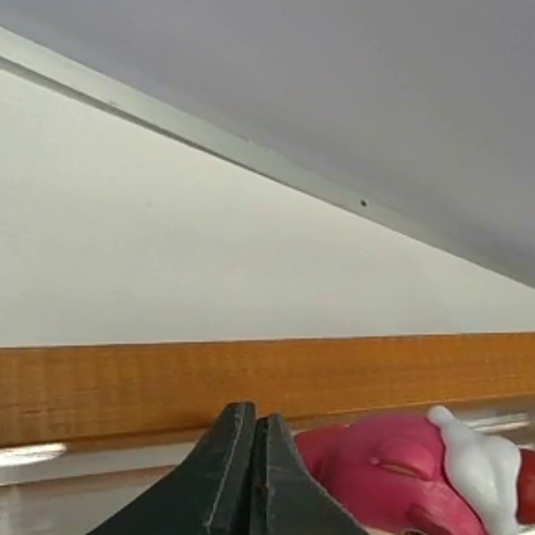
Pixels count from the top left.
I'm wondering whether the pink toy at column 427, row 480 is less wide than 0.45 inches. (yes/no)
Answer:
No.
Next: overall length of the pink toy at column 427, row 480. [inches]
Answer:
2
